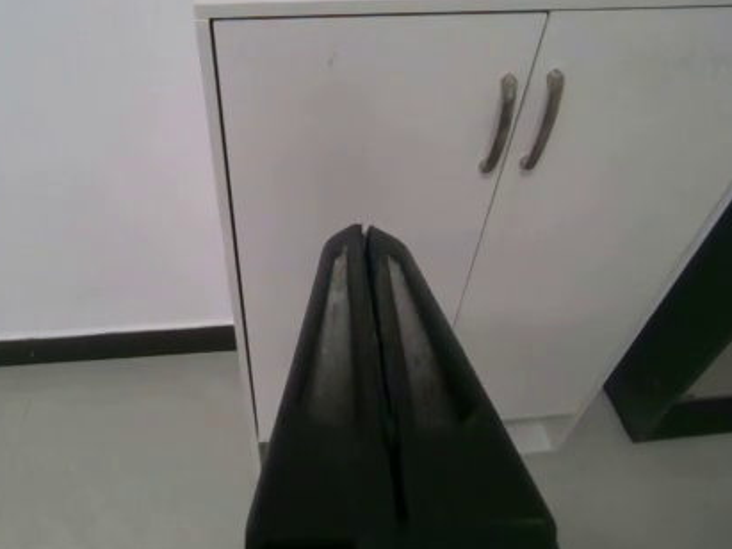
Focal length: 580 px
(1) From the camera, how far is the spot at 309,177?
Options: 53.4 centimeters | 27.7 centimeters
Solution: 53.4 centimeters
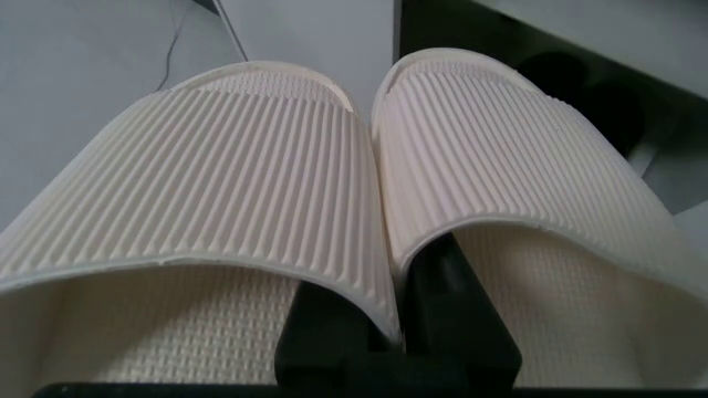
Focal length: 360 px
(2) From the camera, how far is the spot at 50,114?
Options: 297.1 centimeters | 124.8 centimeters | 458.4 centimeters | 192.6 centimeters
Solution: 124.8 centimeters
